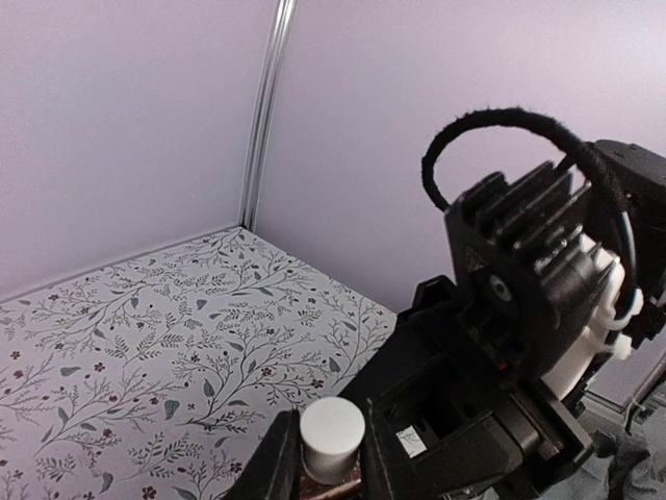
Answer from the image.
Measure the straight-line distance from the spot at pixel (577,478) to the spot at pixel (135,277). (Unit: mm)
It comes to 791 mm.

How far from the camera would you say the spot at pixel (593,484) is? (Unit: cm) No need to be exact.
Somewhere near 30 cm.

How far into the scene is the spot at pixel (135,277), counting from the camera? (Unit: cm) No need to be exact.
60 cm.

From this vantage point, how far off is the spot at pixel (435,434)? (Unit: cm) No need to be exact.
13 cm, roughly.

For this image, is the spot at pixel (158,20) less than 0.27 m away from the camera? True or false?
False

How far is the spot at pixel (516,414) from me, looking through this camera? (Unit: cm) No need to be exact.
Somewhere near 10 cm.

